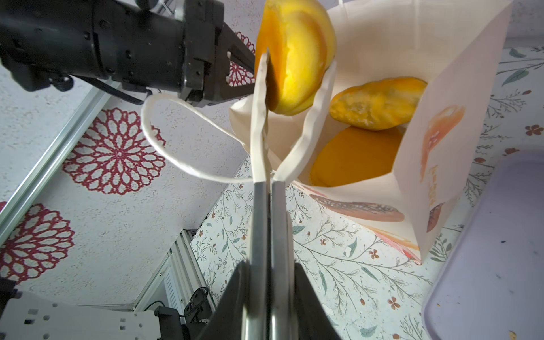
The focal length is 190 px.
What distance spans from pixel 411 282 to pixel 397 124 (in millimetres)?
216

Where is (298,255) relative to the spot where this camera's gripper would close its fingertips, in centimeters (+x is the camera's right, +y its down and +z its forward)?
(5.8, 11.8, 28.7)

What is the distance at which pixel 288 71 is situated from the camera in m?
0.111

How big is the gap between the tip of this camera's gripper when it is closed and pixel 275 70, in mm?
108

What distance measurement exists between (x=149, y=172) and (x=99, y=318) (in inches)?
13.55

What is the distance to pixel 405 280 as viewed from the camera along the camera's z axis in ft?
0.904

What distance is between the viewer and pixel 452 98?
0.122 metres

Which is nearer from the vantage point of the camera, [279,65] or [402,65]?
[279,65]

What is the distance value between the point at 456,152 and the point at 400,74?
89 mm

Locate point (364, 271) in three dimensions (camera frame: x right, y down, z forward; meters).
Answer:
(0.152, 0.160, 0.308)

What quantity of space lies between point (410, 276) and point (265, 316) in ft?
0.995

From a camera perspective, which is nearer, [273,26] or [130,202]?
[273,26]

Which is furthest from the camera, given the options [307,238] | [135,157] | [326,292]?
[135,157]

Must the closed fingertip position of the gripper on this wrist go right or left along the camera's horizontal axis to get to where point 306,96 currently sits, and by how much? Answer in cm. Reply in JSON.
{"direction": "right", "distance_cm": 2.3}

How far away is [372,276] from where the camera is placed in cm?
30.0

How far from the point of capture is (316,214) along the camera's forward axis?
0.397 m

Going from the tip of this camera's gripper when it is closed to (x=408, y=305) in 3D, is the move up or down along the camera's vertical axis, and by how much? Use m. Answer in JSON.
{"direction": "down", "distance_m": 0.130}

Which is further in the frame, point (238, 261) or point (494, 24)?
point (238, 261)

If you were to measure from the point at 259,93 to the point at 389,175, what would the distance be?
83 millimetres

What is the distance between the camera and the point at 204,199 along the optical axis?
0.658 meters

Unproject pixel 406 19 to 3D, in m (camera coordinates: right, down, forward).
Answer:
(0.116, -0.116, 0.161)

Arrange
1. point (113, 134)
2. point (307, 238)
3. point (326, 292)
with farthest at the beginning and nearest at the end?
point (113, 134) > point (307, 238) > point (326, 292)

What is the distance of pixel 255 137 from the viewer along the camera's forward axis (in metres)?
0.110

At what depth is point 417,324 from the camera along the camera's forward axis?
0.250 metres

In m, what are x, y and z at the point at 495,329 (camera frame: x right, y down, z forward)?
(0.253, 0.172, 0.214)

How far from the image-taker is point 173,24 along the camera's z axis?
0.515 ft

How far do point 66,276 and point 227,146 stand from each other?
52.7 cm
